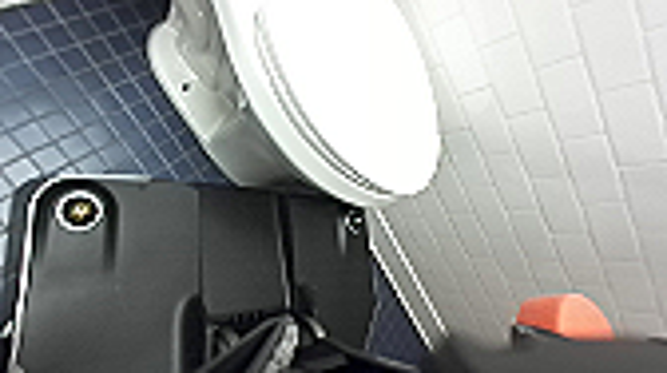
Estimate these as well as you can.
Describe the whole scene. A tilted view shows a white toilet with its lid closed, next to a white tiled wall and above a dark blue tiled floor. A large black piece of equipment fills the lower left, and an orange-red object sits near the lower right edge.
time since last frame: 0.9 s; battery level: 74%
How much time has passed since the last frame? 0.9 s
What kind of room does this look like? A bathroom.
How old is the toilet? Can't tell from the photo.
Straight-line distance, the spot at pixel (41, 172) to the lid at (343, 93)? 24.1 in
